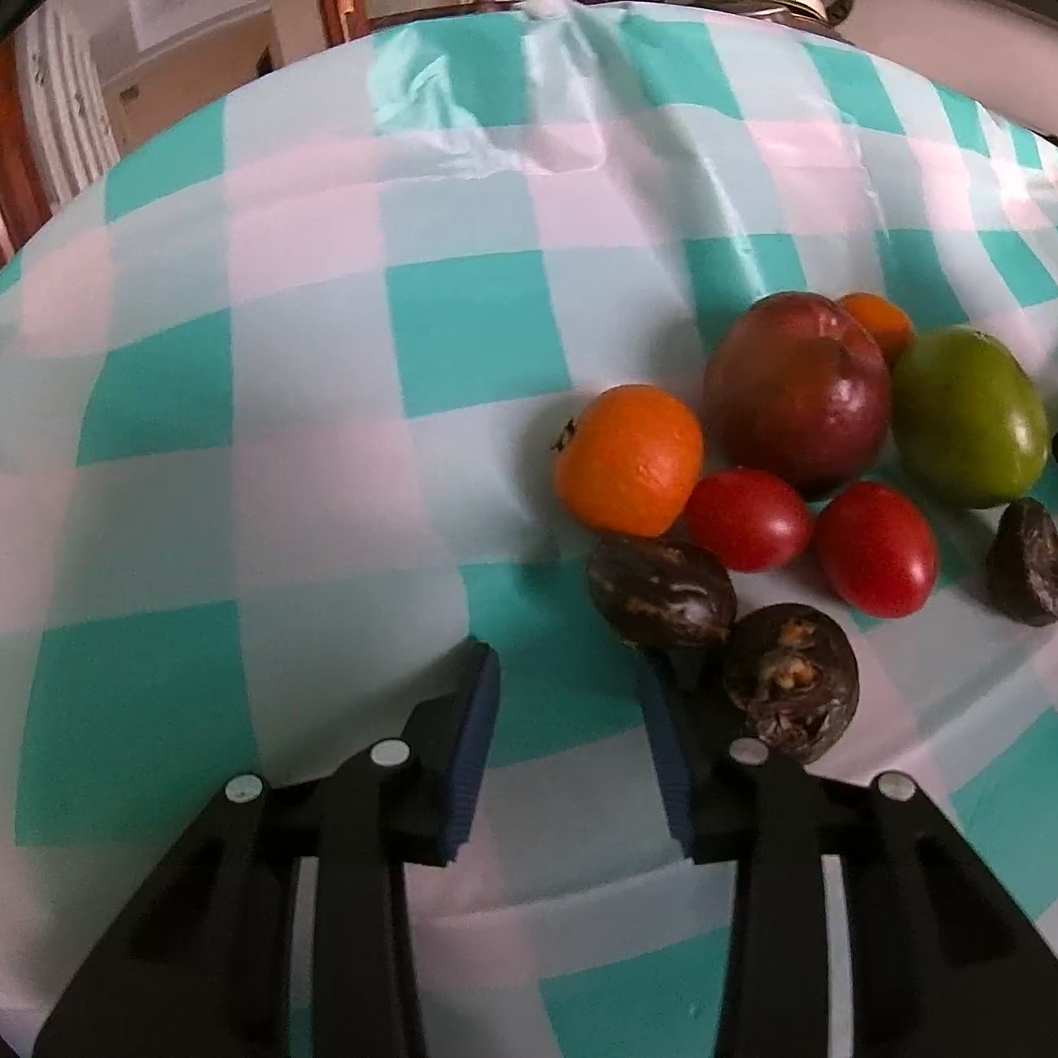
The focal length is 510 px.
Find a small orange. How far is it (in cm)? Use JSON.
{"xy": [630, 456], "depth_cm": 12.6}
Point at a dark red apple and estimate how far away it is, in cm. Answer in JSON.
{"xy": [797, 380], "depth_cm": 12.6}
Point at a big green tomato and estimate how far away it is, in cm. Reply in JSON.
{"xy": [969, 420], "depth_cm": 11.6}
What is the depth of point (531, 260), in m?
0.16
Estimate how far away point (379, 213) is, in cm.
13.7
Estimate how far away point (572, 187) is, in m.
0.15
